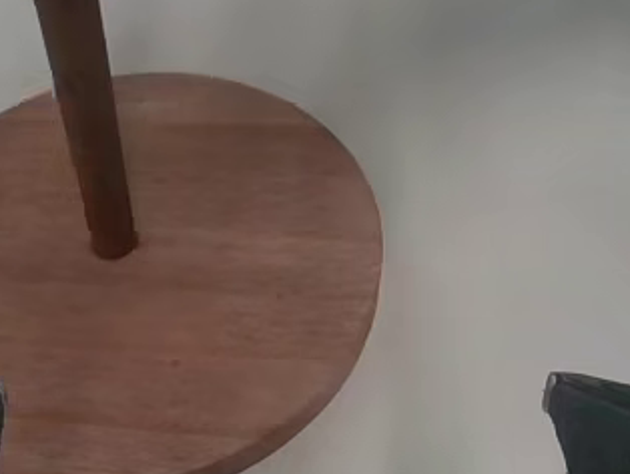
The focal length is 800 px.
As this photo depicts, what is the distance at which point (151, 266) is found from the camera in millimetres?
208

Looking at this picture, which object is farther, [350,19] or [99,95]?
[350,19]

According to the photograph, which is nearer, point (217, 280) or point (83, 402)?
point (83, 402)

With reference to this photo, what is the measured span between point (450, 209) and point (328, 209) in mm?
37

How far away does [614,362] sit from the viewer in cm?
20.1

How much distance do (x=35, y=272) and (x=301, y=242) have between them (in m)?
0.073

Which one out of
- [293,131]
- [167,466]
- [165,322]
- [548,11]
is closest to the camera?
[167,466]

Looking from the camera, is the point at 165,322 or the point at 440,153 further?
the point at 440,153

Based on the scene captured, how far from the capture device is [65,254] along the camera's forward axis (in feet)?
0.694

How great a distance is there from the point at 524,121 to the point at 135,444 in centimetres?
15.5

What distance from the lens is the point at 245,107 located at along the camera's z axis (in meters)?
0.247

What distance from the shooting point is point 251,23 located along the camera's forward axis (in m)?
0.292

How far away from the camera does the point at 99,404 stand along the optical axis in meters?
0.182

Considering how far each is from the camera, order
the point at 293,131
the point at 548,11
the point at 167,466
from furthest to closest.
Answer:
1. the point at 548,11
2. the point at 293,131
3. the point at 167,466

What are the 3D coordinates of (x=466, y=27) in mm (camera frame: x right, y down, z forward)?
(50, -70, 286)

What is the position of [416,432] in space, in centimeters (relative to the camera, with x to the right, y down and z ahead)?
(2.4, 4.6, 18.8)

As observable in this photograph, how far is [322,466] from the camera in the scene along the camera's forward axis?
0.182m

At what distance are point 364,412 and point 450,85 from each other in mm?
122

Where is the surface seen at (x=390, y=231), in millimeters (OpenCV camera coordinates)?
(20, -1, 228)

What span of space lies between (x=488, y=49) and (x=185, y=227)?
4.92 inches

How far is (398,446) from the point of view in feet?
0.608

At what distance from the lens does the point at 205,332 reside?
0.195 meters

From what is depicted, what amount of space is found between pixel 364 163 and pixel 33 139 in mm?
101
